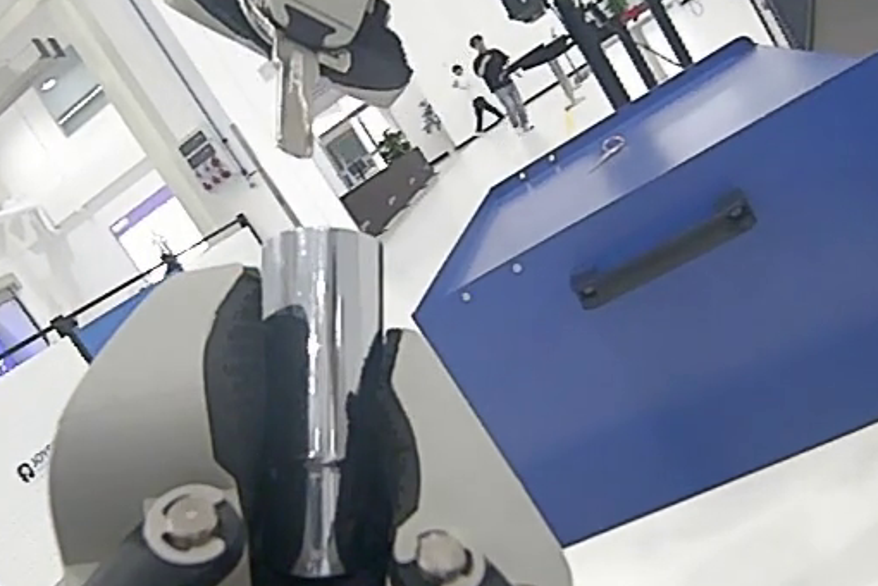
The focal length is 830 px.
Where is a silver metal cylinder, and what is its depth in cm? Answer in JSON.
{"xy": [317, 273], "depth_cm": 12.3}
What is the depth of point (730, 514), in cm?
57.2
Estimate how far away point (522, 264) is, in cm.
67.6
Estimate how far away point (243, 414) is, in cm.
11.4
